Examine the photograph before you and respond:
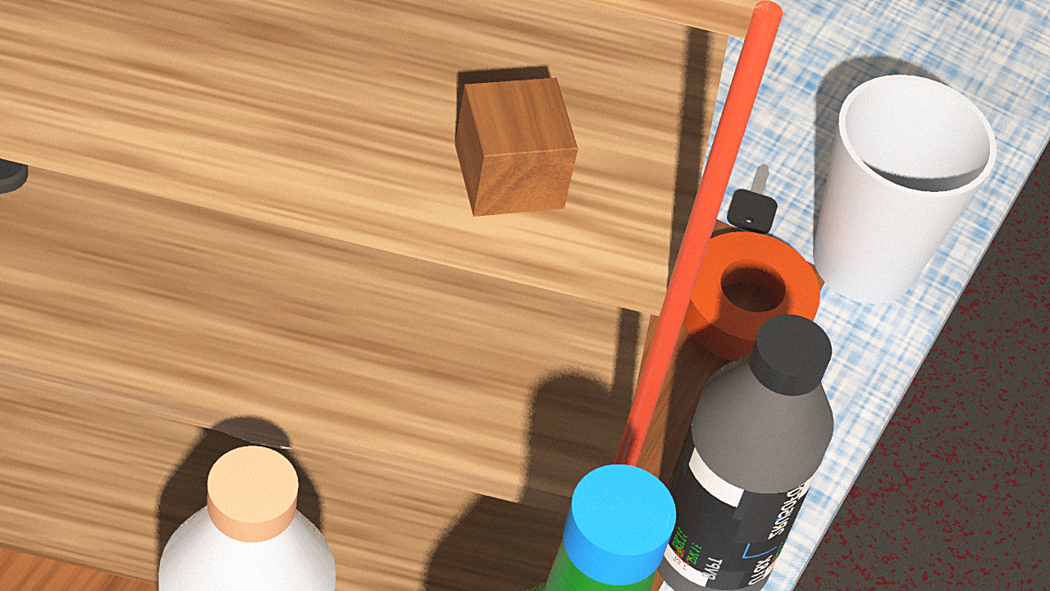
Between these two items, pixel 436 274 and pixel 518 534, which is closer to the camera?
pixel 436 274

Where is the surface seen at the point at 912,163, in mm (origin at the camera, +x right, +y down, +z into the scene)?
(190, -65, 1044)

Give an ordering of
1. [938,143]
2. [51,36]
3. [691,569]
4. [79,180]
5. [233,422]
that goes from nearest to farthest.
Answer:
[51,36] < [233,422] < [79,180] < [691,569] < [938,143]

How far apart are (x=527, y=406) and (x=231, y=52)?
183mm

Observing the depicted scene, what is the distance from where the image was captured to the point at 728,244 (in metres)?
1.036

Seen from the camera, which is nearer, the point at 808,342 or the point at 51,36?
the point at 51,36

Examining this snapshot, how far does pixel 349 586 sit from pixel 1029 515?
1.258 m

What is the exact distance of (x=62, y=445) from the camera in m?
0.926

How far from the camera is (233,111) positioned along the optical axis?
2.324 feet

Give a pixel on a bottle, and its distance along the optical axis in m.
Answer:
[750, 460], 0.846 m

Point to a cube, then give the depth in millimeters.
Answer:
[515,146], 674 millimeters

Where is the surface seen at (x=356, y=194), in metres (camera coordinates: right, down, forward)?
(-0.055, -0.033, 0.694)

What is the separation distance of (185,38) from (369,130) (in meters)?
0.073

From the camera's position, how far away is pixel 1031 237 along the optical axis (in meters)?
2.242

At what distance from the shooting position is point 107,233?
835 mm

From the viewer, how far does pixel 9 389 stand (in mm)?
940

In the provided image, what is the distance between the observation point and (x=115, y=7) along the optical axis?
729 mm

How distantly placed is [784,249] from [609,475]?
1.469 feet

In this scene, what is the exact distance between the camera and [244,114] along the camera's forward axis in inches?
27.88
